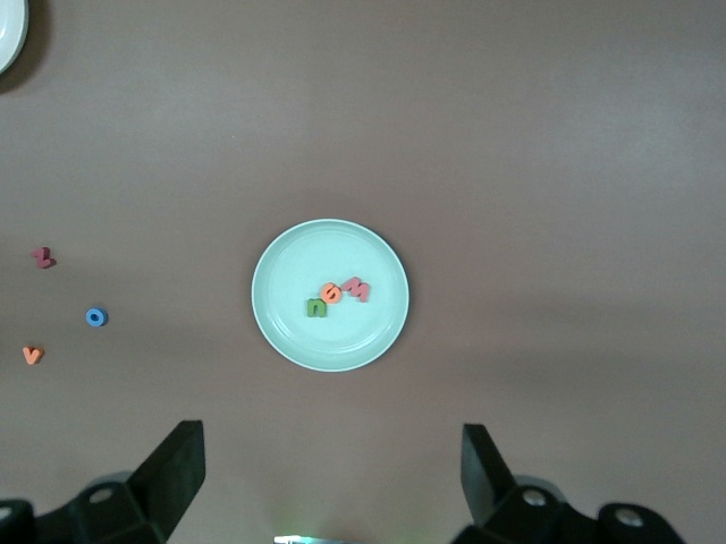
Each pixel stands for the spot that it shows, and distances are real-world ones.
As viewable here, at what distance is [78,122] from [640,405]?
82.5 cm

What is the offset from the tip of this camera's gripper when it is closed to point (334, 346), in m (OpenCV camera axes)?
(-0.032, 0.037, 0.422)

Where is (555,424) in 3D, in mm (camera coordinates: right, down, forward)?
(262, 209, 603)

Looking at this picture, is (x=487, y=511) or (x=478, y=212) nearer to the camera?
(x=487, y=511)

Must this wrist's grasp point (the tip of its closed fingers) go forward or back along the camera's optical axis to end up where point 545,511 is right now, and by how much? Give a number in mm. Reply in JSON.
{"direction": "back", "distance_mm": 65}

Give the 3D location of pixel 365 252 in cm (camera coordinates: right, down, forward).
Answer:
(0.0, -2.7, 55.7)

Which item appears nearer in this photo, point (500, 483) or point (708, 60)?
point (500, 483)

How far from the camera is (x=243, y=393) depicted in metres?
0.615

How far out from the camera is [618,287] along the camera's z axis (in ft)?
1.841

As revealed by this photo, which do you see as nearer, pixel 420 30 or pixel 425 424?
pixel 420 30

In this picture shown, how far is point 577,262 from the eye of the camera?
0.557 meters

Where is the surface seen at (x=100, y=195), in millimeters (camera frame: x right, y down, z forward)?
(-345, -102, 567)

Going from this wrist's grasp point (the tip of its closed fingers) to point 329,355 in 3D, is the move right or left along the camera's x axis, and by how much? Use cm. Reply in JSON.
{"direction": "left", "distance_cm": 3.8}

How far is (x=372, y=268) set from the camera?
0.561m

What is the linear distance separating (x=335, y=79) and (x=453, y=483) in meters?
0.569

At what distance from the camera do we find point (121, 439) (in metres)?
0.638

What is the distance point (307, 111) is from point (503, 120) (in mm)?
237

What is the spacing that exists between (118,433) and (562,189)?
699mm

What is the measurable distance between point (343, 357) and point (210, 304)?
192 millimetres

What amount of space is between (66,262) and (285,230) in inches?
11.96

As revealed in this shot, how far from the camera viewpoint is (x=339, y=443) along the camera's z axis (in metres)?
0.624

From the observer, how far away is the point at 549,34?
1.660 ft

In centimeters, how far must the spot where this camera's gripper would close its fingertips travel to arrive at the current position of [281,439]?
50.7

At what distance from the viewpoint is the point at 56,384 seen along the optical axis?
62.5 centimetres

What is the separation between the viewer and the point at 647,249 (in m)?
0.550
